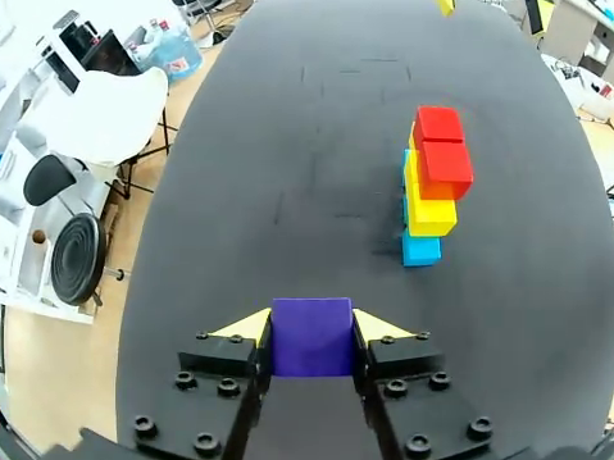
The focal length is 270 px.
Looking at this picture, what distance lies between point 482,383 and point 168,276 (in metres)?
0.362

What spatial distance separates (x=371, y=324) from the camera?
9.8 cm

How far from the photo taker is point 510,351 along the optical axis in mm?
197

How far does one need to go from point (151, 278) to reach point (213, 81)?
335mm

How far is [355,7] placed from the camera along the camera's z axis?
16.85 inches

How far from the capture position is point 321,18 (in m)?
0.424

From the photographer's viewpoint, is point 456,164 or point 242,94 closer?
point 456,164

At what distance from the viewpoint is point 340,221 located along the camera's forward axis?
0.277m

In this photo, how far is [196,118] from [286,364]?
0.389 meters

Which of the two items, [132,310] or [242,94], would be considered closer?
[132,310]

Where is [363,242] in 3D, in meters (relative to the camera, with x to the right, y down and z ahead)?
(0.056, 0.013, 0.266)

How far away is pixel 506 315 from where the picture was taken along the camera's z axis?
21.1 cm

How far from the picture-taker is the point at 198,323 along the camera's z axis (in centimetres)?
26.3

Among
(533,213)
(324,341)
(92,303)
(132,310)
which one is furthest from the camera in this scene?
(92,303)

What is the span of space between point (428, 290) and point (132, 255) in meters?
1.393

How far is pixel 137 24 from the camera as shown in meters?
1.424

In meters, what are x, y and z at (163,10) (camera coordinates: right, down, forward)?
(-1.133, -1.662, 1.338)

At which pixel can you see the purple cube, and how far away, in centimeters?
[312, 340], 10.1 centimeters
